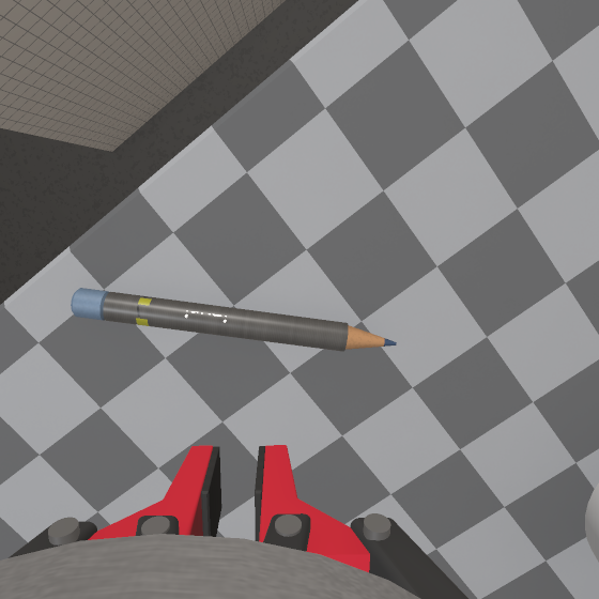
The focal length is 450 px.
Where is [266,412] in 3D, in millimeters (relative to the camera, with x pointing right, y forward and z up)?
(-12, 159, -40)

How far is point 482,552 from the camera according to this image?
17.3cm

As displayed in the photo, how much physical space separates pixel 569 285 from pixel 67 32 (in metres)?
0.656

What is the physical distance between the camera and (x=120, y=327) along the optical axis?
15.2 cm

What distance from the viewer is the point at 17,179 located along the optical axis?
3.435 feet

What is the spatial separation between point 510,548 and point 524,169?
0.140 meters

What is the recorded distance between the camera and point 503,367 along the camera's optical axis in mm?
155

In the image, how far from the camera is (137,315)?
141 mm

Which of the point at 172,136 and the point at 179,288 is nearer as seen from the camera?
the point at 179,288

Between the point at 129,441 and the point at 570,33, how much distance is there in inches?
7.58

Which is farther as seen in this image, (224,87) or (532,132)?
(224,87)

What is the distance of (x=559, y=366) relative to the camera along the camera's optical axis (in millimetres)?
155

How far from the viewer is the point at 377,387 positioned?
0.515 feet

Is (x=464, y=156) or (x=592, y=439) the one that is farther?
(x=592, y=439)

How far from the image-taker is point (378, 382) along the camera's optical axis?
156mm

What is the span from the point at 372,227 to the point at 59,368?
117mm

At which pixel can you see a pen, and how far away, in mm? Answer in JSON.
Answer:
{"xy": [221, 321], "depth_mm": 141}

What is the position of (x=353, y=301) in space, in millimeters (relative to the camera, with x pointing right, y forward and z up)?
(18, 150, -1)
